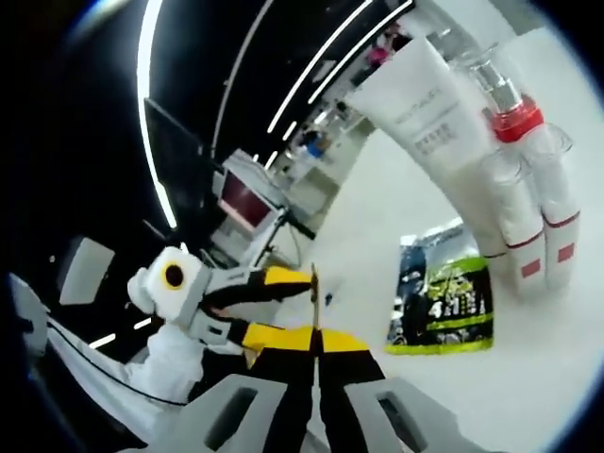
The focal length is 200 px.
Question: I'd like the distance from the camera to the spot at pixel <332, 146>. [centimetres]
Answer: 244.1 centimetres

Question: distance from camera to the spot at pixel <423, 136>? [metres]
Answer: 0.084 metres

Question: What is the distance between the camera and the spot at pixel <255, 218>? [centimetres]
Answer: 76.7 centimetres

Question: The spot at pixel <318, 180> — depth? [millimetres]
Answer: 3433 millimetres

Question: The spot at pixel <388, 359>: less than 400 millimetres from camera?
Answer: Yep

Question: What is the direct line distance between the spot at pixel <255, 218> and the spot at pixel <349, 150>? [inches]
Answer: 78.8 inches

